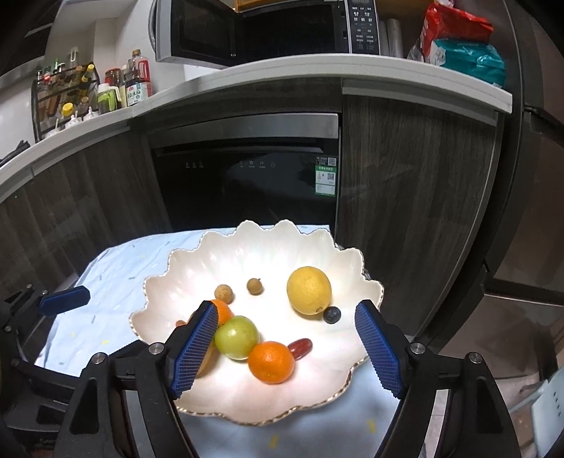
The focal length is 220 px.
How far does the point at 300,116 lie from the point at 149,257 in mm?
411

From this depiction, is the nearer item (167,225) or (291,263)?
(291,263)

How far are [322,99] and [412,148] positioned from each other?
0.191 meters

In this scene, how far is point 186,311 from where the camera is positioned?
0.874 ft

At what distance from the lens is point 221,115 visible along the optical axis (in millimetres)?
460

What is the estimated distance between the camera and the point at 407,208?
40.6 centimetres

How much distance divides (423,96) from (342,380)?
430 mm

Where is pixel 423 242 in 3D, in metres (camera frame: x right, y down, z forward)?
(0.315, 0.026, 0.424)

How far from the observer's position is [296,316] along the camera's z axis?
0.868 ft

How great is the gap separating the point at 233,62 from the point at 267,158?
0.355 meters

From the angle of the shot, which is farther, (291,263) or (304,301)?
(291,263)

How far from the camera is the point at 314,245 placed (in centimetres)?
31.2

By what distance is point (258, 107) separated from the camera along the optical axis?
0.420 meters

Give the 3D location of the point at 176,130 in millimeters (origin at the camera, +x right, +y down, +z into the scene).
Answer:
(-292, -276, 528)

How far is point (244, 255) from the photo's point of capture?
33.5 centimetres

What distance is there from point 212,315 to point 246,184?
1.518ft

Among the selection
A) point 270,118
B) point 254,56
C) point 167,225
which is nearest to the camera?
point 270,118

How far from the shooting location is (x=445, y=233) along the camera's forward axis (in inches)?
15.33

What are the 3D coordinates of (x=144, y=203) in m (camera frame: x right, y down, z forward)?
(-0.481, -0.097, 0.671)

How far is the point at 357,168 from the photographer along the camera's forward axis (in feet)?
1.353

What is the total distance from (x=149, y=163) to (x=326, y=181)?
58.3cm

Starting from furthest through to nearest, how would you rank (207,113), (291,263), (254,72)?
1. (207,113)
2. (254,72)
3. (291,263)
